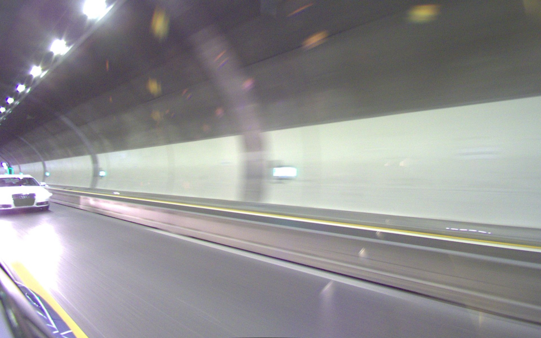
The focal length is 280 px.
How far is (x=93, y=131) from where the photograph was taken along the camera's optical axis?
22.5 metres

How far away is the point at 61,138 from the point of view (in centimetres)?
2785

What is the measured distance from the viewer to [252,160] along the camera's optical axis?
41.4 ft

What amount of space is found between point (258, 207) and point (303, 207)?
1678 mm

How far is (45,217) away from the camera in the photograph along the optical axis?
31.6 ft

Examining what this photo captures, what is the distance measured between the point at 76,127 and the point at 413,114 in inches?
1019

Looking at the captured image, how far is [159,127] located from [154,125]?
1.44 ft

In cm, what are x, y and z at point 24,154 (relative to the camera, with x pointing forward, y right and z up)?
(4289, -3692, 204)

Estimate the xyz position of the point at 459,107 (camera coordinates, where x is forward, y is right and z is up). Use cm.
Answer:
(737, 505, 154)

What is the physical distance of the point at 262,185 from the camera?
39.6 ft

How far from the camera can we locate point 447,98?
24.5 ft

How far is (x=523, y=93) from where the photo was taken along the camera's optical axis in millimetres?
6540

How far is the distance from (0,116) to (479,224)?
4116 centimetres

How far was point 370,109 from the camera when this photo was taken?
28.9 ft

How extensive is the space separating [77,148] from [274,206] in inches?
978

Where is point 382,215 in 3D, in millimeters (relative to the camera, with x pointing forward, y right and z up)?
(8425, 3492, -1385)

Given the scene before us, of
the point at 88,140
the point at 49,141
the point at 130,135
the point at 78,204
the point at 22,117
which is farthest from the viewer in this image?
the point at 49,141

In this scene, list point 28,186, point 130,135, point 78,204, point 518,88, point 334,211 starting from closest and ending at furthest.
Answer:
point 518,88 < point 334,211 < point 78,204 < point 28,186 < point 130,135

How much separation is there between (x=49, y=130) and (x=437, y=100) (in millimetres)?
33252

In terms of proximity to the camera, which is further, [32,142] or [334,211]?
[32,142]

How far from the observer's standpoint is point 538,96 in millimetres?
6391

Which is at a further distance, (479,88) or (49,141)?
(49,141)
